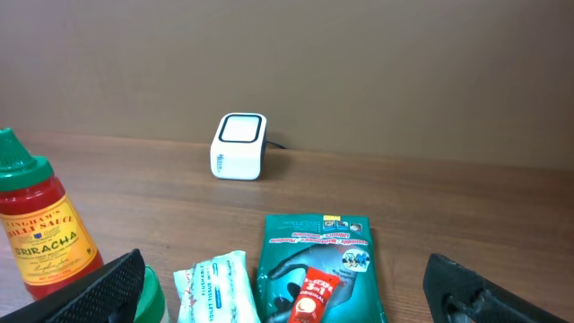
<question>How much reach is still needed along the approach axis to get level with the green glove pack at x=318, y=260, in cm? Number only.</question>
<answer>17</answer>
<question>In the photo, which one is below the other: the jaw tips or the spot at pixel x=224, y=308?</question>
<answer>The spot at pixel x=224, y=308</answer>
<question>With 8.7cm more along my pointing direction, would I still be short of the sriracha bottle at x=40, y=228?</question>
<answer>Yes</answer>
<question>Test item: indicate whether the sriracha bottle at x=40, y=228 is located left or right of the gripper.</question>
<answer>left</answer>
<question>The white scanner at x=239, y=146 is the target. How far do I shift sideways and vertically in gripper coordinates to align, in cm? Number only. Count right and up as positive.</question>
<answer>[-8, -12]</answer>
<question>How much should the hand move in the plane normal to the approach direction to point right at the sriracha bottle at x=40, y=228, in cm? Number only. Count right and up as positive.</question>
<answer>[-20, -8]</answer>
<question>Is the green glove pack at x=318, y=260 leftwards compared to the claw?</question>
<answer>No</answer>
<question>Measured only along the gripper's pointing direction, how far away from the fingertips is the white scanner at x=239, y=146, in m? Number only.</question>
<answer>0.40</answer>
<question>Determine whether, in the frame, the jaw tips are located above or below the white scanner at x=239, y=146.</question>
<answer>Below</answer>
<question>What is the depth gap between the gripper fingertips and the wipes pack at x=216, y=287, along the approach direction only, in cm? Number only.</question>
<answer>12</answer>
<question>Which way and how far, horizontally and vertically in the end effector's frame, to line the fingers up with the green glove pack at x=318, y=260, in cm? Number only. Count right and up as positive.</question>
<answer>[4, -16]</answer>
